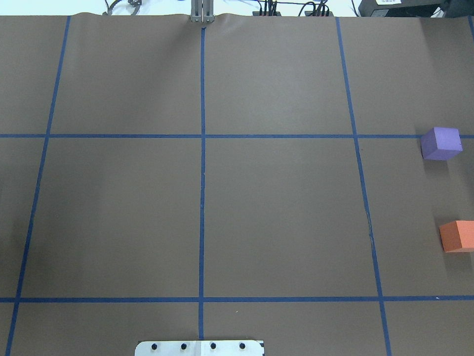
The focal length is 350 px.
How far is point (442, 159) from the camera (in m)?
0.870
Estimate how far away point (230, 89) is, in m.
0.950
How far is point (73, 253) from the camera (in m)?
0.789
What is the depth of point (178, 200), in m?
0.841
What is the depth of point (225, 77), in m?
0.971
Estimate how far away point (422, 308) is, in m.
0.761
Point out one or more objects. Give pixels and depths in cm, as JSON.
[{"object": "aluminium frame post", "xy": [202, 11], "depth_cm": 98.7}, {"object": "orange foam block", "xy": [456, 236], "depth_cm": 76.5}, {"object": "black power adapter box", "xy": [368, 8], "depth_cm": 114.2}, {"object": "purple foam block", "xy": [436, 144], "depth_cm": 83.8}]
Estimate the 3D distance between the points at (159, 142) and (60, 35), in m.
0.465
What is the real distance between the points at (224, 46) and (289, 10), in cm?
35.9
